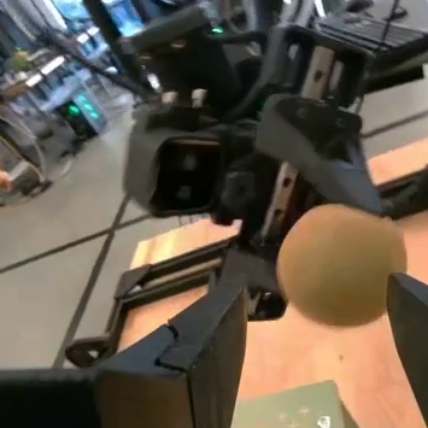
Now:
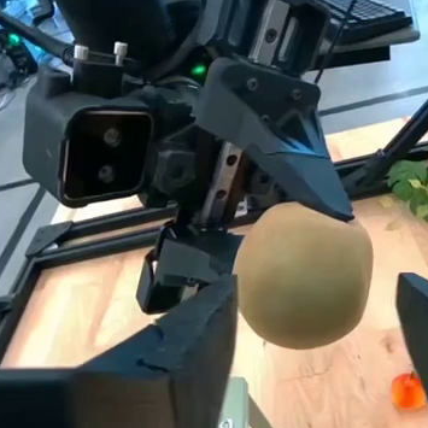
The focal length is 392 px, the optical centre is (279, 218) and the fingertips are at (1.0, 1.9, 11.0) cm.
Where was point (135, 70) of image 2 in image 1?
[211, 112]
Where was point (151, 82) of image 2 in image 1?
[224, 121]
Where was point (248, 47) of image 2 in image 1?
[300, 87]
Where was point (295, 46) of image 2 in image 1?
[341, 84]
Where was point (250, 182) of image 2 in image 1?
[304, 202]
